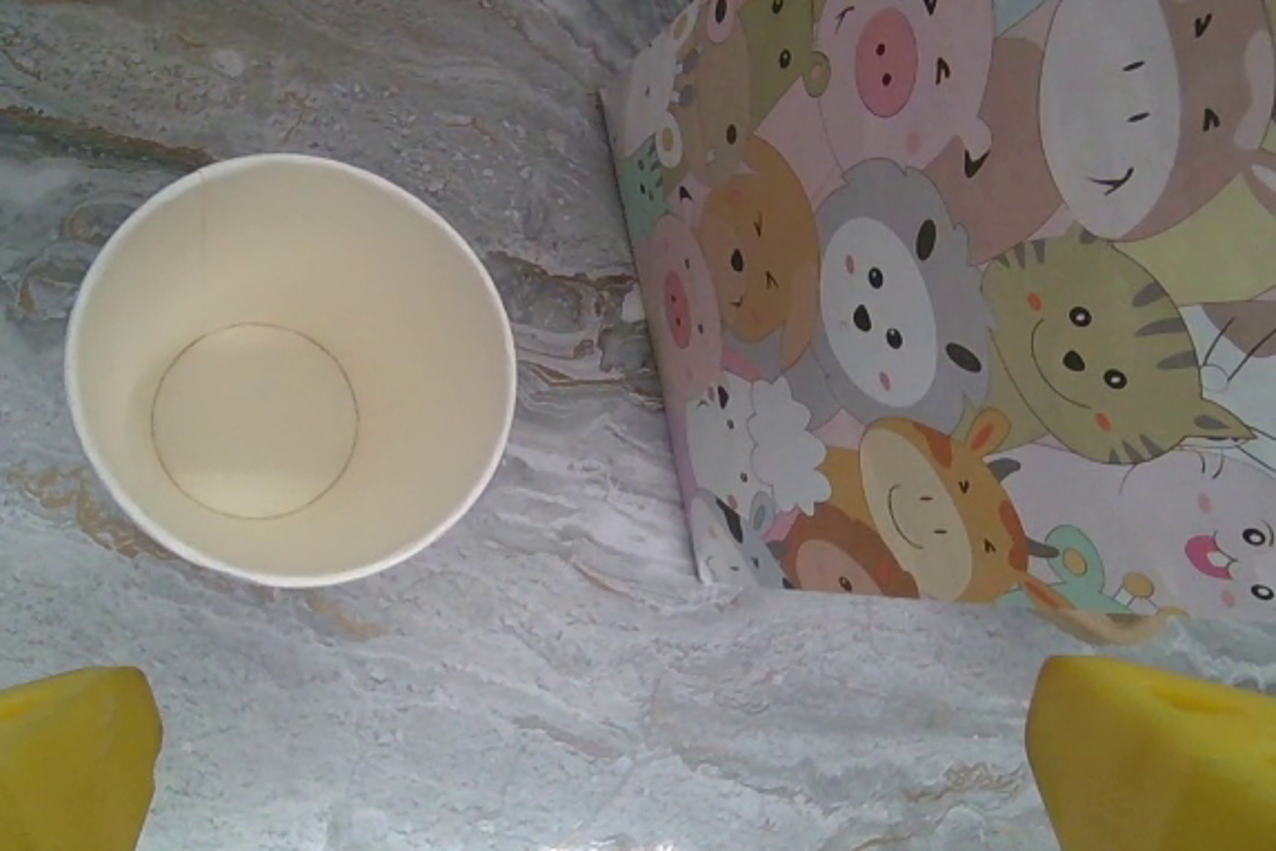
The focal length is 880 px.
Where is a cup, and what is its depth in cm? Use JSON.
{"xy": [290, 354], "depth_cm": 27.6}
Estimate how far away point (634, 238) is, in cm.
35.2
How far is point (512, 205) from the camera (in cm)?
34.3
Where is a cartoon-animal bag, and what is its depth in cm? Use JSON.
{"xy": [948, 154], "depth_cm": 20.5}
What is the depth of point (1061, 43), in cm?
17.4
